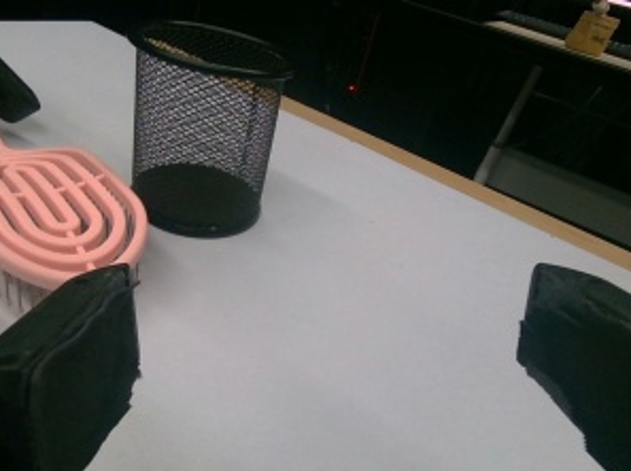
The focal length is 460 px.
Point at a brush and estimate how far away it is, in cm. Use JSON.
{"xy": [37, 208], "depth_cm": 20.6}
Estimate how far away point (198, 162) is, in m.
0.24
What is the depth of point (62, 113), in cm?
36.2
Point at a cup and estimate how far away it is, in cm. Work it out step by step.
Pixel: (207, 128)
Endpoints: (134, 129), (275, 129)
Size in pixels = 275 - 134 = 141 px
Actual size ~ 7.6 cm
Depth = focal length * actual size / size in pixels = 460 * 7.6 / 141 = 24.8 cm
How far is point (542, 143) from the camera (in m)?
1.59
